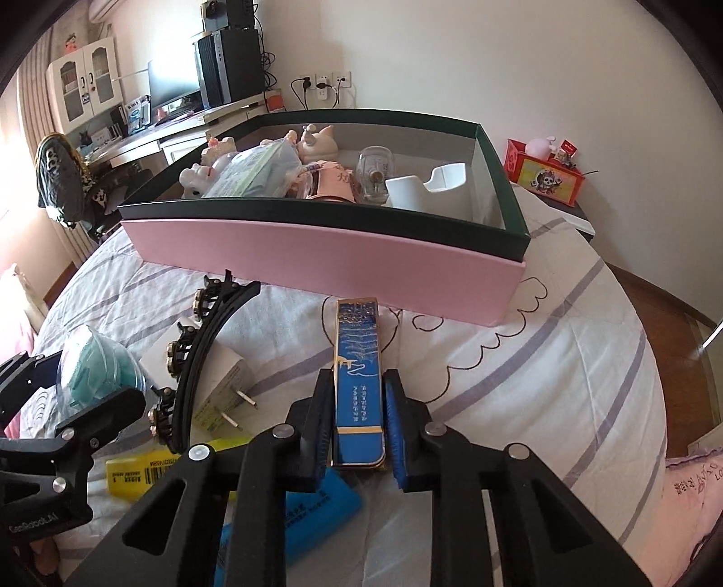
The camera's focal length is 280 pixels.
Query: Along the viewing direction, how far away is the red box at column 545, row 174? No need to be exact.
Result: about 81 centimeters
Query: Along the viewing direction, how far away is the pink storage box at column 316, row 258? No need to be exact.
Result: about 14 centimeters
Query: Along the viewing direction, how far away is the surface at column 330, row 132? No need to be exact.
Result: about 22 centimeters
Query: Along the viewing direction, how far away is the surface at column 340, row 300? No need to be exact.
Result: about 14 centimeters
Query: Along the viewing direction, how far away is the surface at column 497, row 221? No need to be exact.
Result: about 14 centimeters
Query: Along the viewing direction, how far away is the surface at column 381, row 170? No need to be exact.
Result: about 18 centimeters
